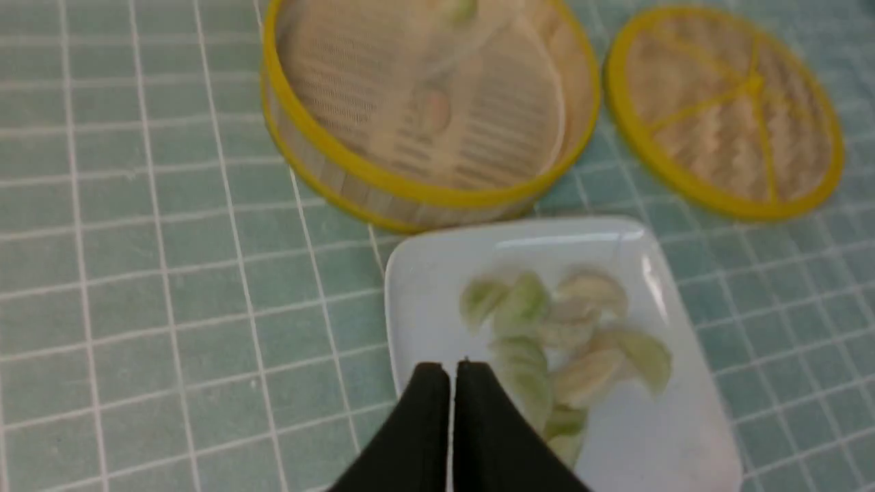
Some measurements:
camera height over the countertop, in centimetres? about 40.5 centimeters
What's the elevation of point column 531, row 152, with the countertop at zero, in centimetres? about 2.7 centimeters
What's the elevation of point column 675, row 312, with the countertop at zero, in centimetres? about 1.9 centimeters
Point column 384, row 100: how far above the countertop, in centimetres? about 2.9 centimeters
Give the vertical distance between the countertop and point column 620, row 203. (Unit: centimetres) about 0.0 centimeters
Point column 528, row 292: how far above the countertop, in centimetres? about 3.7 centimeters
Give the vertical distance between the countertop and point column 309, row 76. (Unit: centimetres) about 3.2 centimeters
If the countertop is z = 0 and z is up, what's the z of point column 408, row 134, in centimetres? about 2.9 centimeters
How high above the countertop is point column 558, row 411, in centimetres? about 2.4 centimeters
